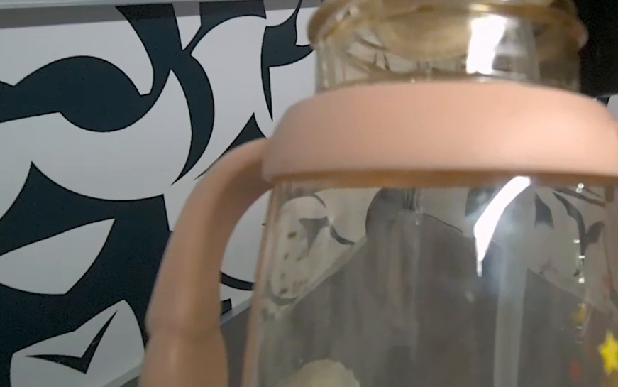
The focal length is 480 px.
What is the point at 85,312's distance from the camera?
61.9 centimetres

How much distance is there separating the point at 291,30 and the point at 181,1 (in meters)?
0.173

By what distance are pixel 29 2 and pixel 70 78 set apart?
3.15 inches

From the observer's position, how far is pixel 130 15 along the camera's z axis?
0.557 metres

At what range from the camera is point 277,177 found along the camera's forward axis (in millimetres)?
84

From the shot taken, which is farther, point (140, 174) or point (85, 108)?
point (140, 174)

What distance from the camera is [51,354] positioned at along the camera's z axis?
1.994ft

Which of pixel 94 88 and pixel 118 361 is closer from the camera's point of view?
pixel 94 88

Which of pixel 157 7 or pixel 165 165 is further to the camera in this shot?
pixel 165 165

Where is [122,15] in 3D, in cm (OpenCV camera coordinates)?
(-18.3, -17.6, 55.2)

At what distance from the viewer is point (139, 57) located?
1.892ft

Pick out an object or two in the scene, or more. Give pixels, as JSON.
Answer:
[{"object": "bottle", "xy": [443, 371]}, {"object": "pink handle ring", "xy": [443, 145]}]

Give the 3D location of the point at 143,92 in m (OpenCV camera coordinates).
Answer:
(-0.172, -0.108, 0.591)

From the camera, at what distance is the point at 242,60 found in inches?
25.98

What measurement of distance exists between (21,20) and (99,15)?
63mm

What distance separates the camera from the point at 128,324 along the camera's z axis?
655 millimetres

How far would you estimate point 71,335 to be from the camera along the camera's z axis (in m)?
0.616
